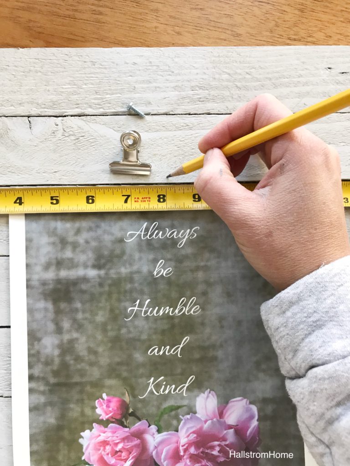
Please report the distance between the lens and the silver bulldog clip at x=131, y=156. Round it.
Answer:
Looks like 37cm.
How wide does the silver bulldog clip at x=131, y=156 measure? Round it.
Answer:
Looks like 3cm.
